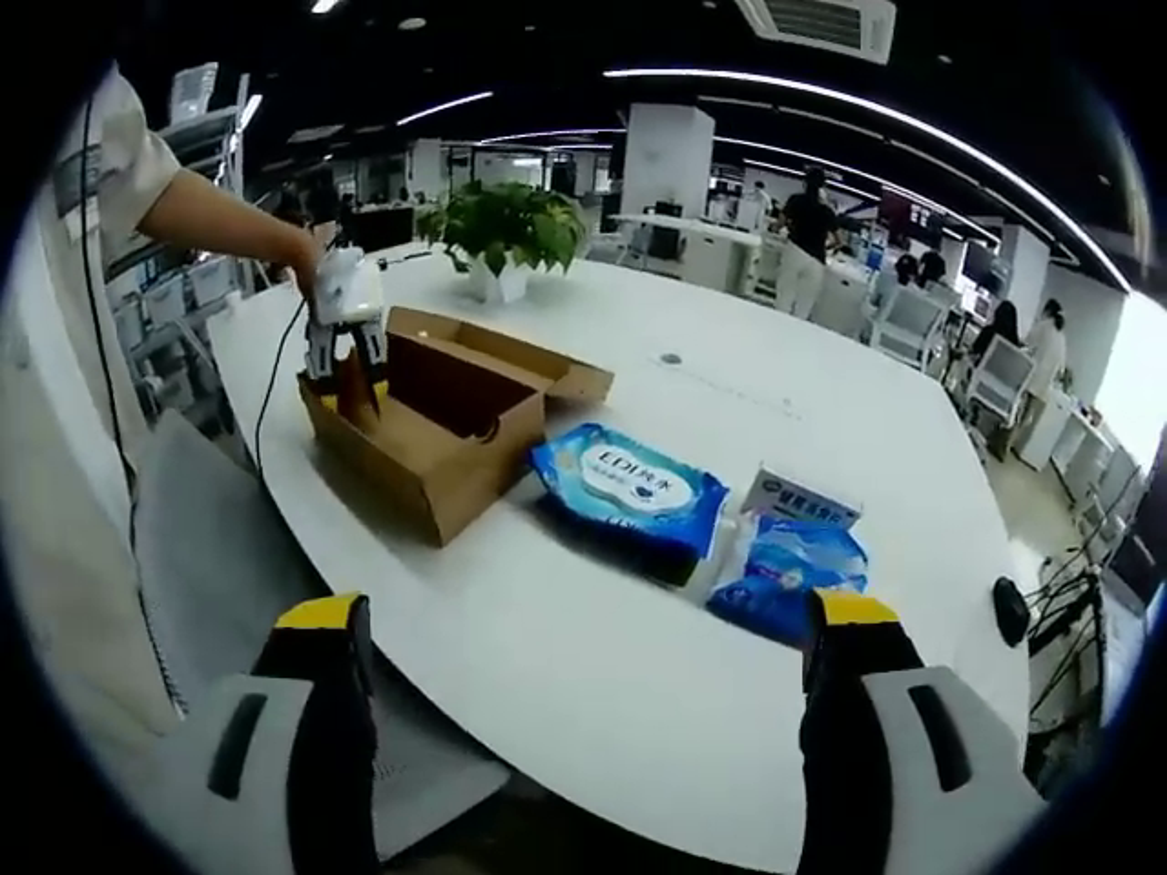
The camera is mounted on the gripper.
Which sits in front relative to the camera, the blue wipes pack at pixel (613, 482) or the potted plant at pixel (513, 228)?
blue wipes pack
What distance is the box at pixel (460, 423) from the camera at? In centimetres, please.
46.3
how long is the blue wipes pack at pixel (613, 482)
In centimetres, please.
17.7
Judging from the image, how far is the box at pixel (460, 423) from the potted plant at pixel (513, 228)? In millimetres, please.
492
